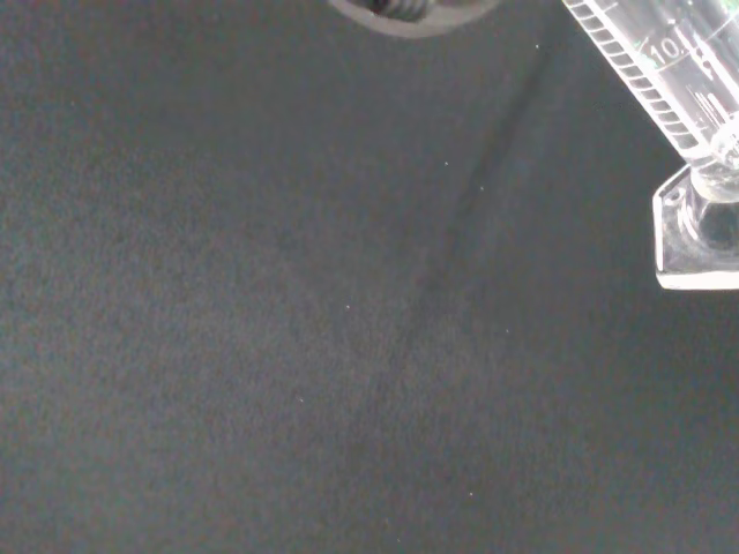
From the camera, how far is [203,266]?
0.881 feet

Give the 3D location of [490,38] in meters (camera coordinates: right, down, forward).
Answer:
(0.046, -0.093, 0.275)

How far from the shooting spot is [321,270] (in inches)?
11.02

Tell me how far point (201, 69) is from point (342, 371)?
129 mm

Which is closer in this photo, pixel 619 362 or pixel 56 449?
pixel 56 449

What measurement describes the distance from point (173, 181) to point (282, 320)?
2.65 inches

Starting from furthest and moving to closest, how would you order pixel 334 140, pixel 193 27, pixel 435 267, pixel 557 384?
1. pixel 557 384
2. pixel 435 267
3. pixel 334 140
4. pixel 193 27

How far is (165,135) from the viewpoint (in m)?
0.26

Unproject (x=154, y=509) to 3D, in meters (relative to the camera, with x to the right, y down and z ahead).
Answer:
(-0.087, 0.093, 0.285)

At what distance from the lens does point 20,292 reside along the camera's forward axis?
0.26 m

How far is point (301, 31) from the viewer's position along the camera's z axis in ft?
0.85

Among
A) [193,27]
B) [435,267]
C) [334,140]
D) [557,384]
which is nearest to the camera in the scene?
[193,27]

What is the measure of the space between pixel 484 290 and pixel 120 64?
165 mm

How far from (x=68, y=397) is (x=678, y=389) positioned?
0.872 ft

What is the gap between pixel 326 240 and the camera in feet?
0.91

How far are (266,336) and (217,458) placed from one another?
0.178ft

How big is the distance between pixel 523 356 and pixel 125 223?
0.17 metres

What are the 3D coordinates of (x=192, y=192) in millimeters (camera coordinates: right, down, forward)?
(-67, -32, 262)

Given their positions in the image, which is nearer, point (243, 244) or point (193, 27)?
point (193, 27)

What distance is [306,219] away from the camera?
0.899 ft

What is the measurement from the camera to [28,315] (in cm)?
25.8

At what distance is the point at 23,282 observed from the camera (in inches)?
10.04
